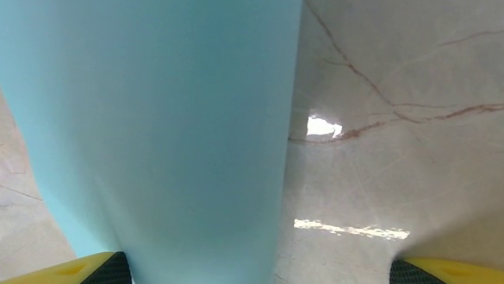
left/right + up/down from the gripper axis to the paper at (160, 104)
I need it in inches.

The gripper should go 1.0 inches left and 1.8 inches up.

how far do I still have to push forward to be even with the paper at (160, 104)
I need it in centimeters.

0.6 centimeters in the pointing direction.

